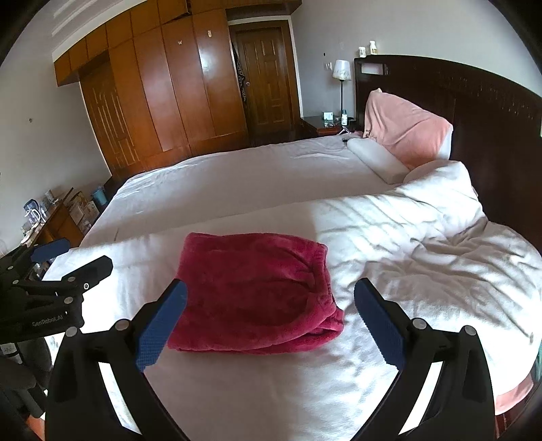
the point at (290, 90) further than 100 cm from cam
Reply YES or NO.

YES

For this image, determine the depth of the point at (365, 94). Measure in cm.

It's about 121 cm away.

distance camera the point at (302, 213)
Measure in cm.

Roughly 61 cm.

What depth does the camera see the point at (230, 190) at in cm?

106 cm from the camera.

Please tell me the depth of the point at (101, 234) as seen from the camera. Measure in cm.

Approximately 93 cm.

From this vantage point, how far off is the point at (362, 96) in cm?

That's 126 cm.

The point at (101, 234) to the point at (365, 94), how far in cm?

I'd say 198 cm.

